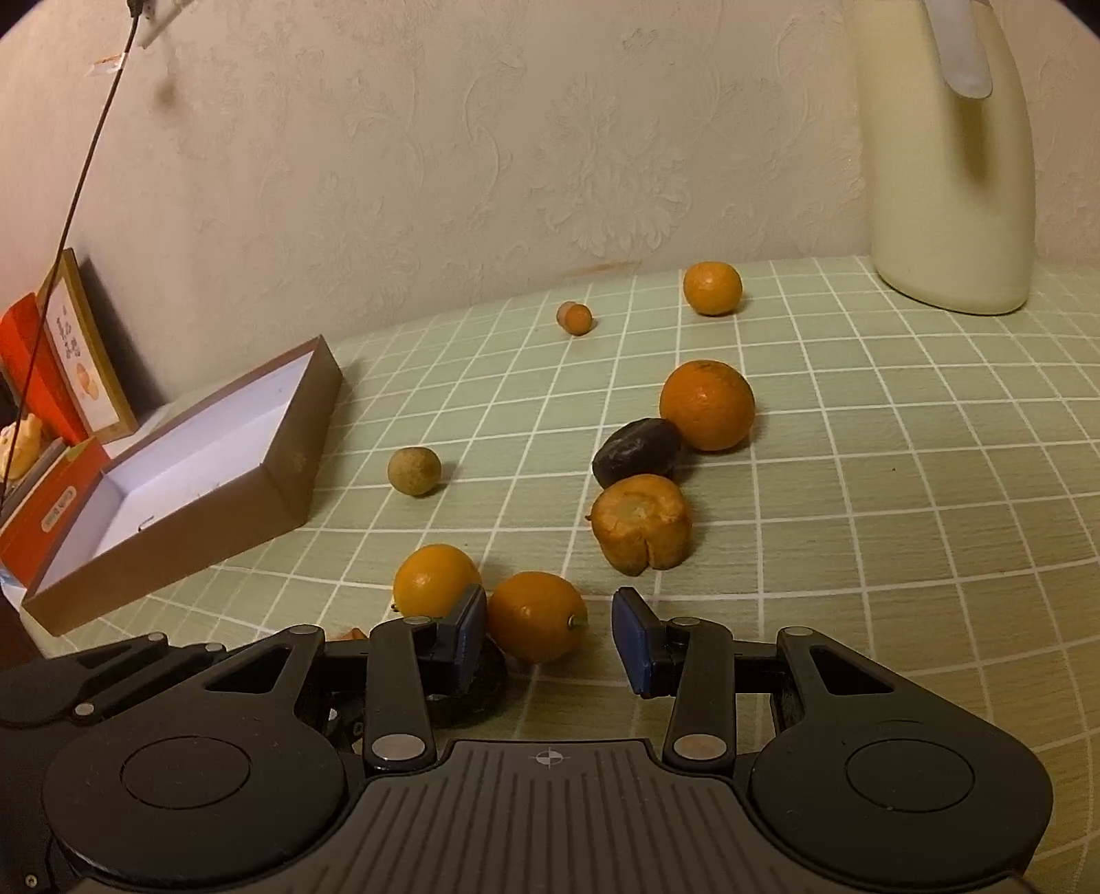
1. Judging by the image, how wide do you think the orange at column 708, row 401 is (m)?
Approximately 0.042 m.
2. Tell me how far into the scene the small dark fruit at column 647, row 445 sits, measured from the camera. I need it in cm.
Approximately 20.1 cm.
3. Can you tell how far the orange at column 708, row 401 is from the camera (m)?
Approximately 0.205 m.
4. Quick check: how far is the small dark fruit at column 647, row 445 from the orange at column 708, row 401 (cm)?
Approximately 3.3 cm.
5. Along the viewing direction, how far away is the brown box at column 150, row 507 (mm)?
Approximately 377 mm.
